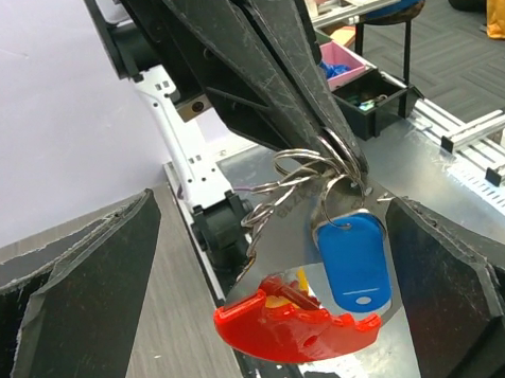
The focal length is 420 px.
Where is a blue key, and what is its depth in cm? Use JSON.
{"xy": [352, 251], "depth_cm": 14.5}
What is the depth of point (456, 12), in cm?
325.8
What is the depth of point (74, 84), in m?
0.71
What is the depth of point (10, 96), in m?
0.67
